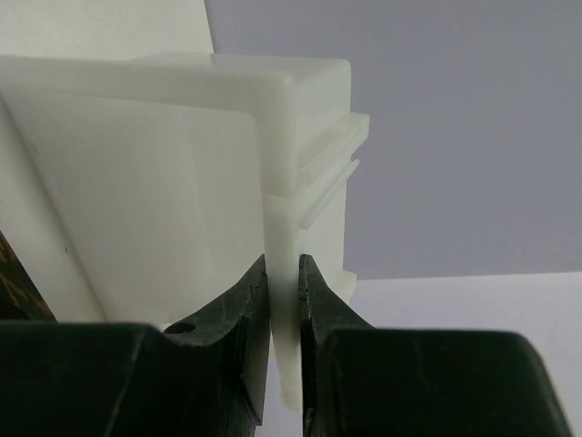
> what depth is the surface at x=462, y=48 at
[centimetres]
46.2 centimetres
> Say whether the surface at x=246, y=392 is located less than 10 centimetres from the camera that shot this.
yes
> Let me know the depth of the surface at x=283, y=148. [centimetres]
10.3 centimetres
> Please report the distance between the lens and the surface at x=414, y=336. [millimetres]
34 millimetres
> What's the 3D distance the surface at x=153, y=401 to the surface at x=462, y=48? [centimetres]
53.7 centimetres
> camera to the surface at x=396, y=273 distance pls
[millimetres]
798 millimetres
